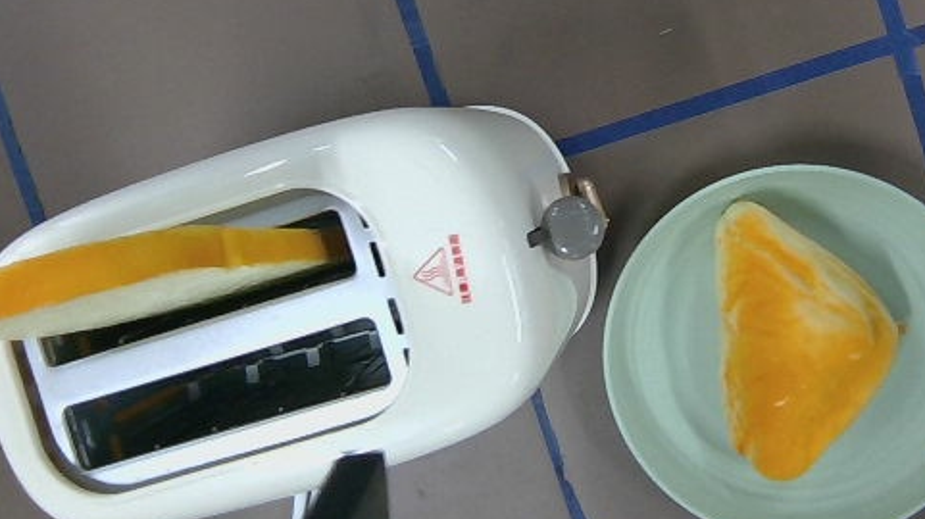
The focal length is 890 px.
Measured across, the small grey knob located at (572, 223) comes to 2.4 cm.
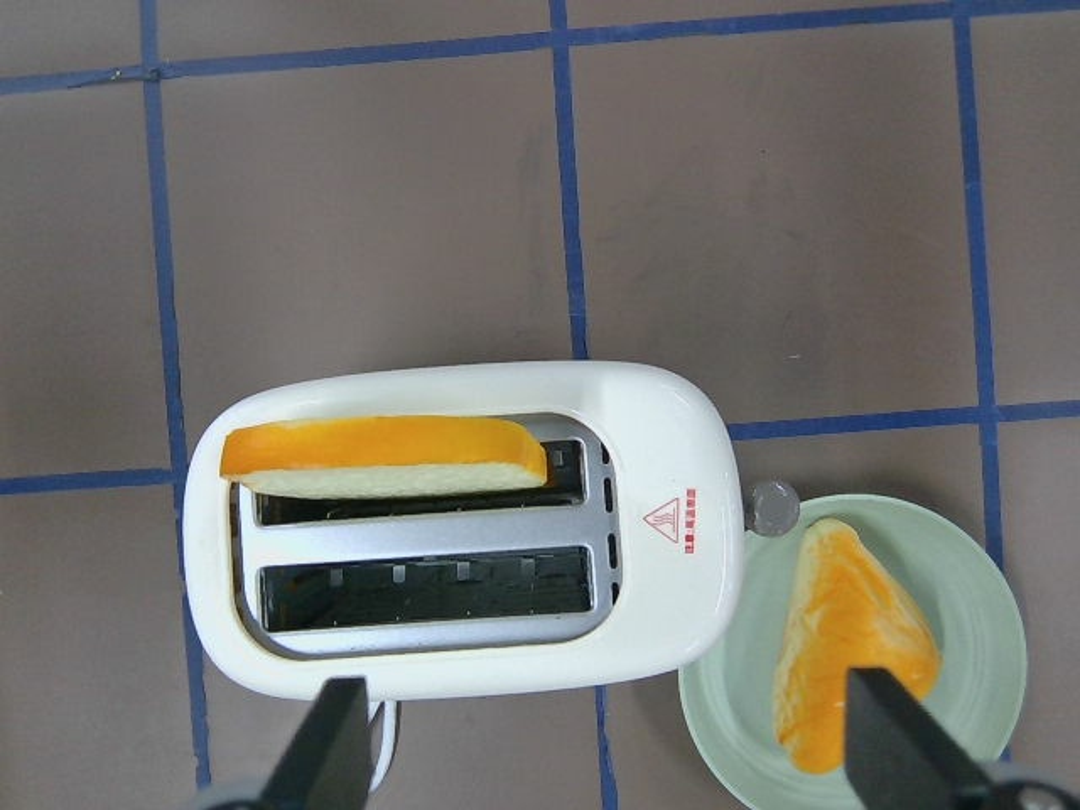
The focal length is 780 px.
Measured across, the toaster comes to 12.9 cm.
